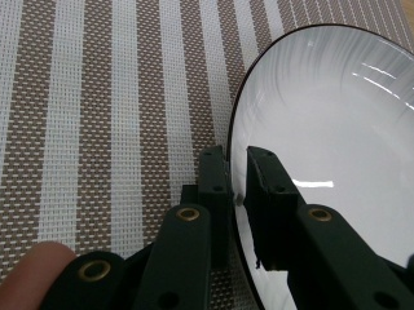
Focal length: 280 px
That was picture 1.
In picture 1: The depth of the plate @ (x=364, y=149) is 16.0 centimeters.
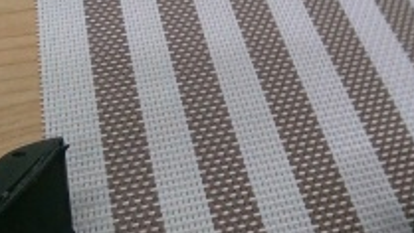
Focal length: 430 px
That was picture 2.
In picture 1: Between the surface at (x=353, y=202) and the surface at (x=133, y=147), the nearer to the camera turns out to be the surface at (x=133, y=147).
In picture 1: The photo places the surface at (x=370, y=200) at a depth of 14.7 centimeters.
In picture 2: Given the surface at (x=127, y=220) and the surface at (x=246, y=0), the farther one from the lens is the surface at (x=246, y=0).
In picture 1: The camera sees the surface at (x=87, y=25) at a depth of 12.2 centimeters.
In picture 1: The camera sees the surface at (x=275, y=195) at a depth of 7.0 centimeters.
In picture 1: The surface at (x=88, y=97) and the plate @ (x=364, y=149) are 14.7 centimeters apart.
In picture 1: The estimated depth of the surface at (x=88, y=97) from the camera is 11.2 centimeters.
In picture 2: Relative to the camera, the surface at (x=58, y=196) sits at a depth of 8.2 centimeters.
